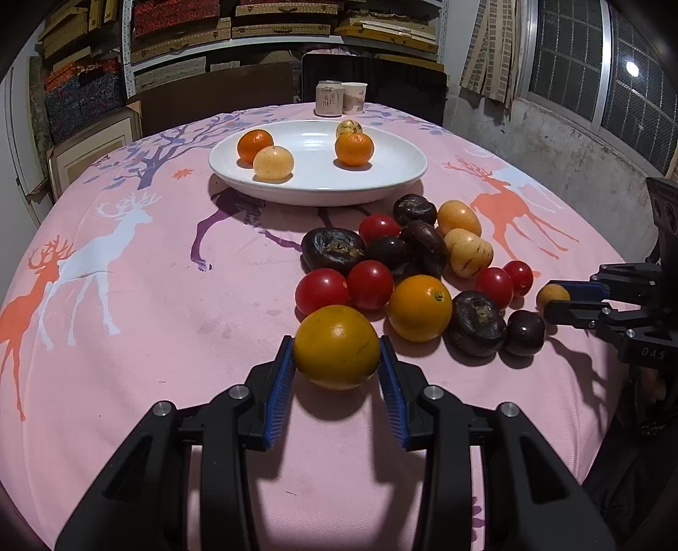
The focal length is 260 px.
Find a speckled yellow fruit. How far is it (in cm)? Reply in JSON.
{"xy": [335, 349], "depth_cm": 9.6}
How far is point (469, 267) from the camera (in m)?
0.170
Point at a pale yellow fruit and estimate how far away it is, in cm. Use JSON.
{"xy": [471, 253], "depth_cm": 16.5}
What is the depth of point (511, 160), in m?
1.203
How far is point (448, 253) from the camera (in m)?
0.175
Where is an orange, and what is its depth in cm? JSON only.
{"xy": [420, 304], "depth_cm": 12.6}
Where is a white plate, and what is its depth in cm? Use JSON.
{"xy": [321, 190], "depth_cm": 19.2}
